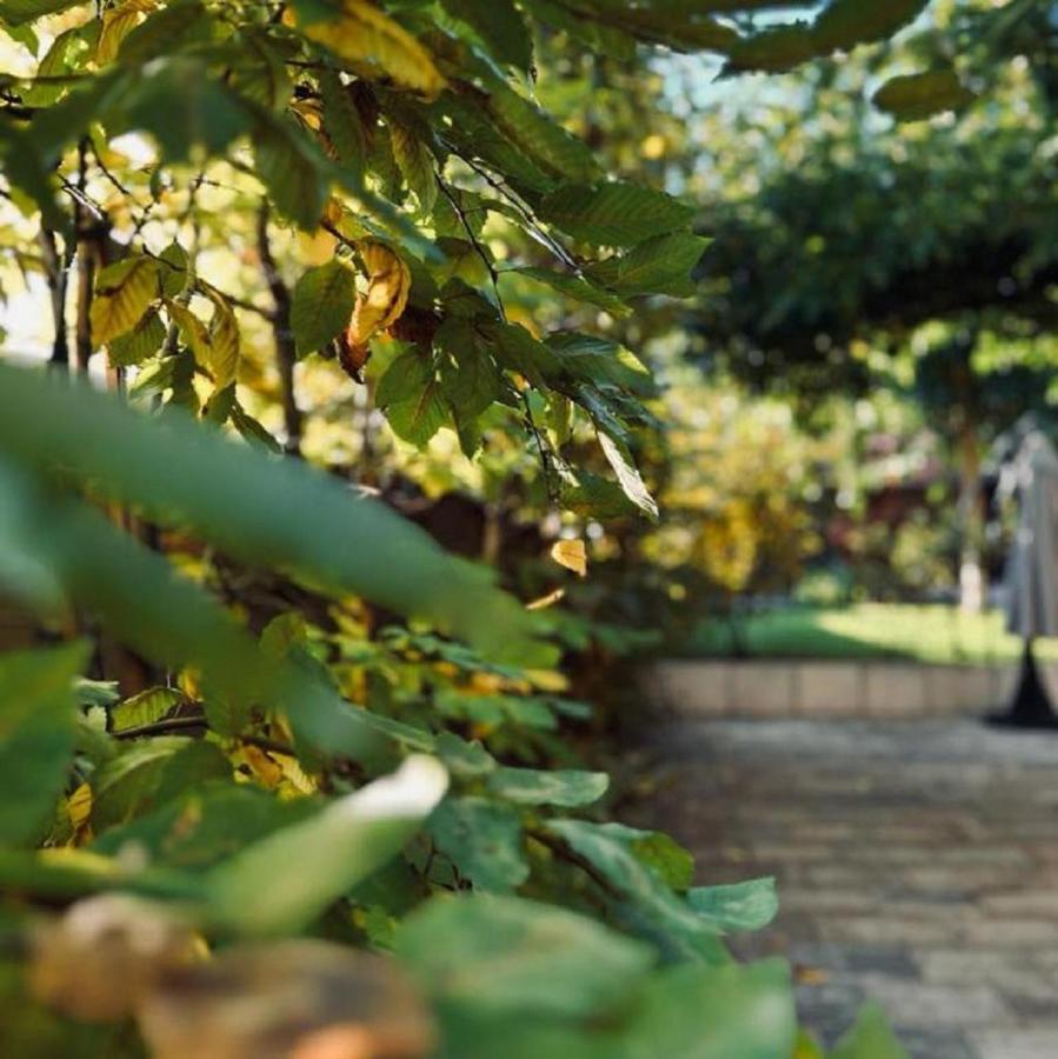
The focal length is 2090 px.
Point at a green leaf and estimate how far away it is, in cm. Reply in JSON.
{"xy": [519, 957], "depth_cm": 72.9}
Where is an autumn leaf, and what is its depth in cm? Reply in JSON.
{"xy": [106, 956], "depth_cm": 72.0}
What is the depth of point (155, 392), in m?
1.086
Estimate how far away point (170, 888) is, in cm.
74.3
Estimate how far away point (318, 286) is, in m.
1.012
